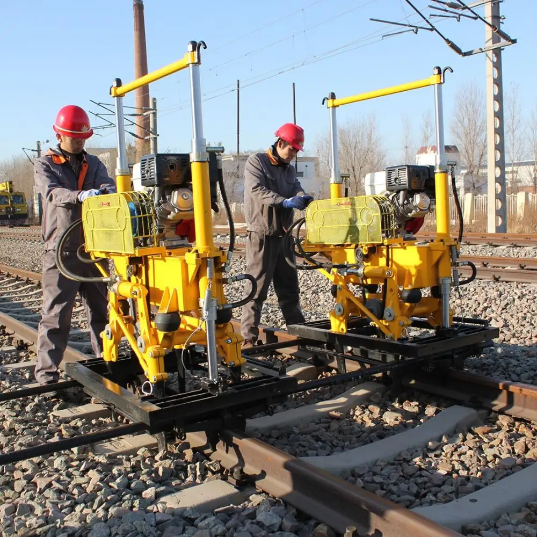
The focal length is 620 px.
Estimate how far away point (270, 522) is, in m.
2.736
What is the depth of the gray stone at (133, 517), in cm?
272.7
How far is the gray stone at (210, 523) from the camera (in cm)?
269.9
